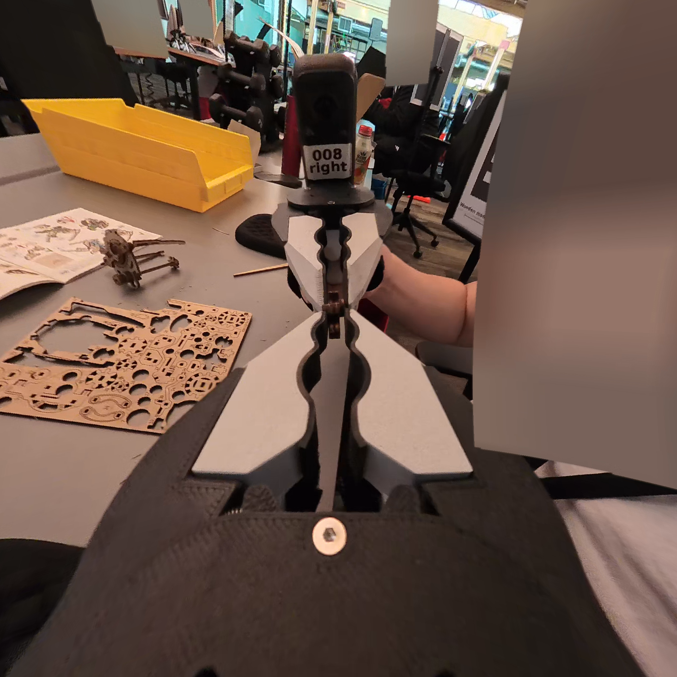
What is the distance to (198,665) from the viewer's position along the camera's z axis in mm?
38

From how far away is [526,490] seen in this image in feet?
0.199

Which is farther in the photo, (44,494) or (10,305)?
(10,305)

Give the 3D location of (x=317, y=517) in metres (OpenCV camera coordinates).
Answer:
(-0.004, 0.033, 0.053)

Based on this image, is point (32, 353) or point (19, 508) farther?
point (32, 353)

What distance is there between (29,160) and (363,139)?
0.740 metres

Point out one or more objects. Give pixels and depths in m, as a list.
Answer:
- partly built wooden model [128,256]: 0.322 m
- open booklet [47,245]: 0.356 m
- thin stick [260,270]: 0.424 m
- yellow bin [146,150]: 0.454 m
- laser-cut wooden sheet [121,363]: 0.262 m

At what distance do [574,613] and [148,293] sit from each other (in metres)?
0.407

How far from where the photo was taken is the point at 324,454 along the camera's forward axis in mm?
246

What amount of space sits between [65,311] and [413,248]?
8.330ft

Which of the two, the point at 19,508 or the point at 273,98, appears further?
the point at 273,98

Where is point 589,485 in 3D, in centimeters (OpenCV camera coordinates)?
(18.5, 10.8, 20.9)

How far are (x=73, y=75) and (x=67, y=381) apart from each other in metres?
1.117

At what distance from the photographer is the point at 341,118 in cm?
20.8

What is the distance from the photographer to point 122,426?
222 millimetres

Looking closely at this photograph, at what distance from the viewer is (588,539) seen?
0.198 m

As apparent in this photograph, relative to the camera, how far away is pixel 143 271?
0.344 m

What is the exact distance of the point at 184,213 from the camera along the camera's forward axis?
0.507 meters
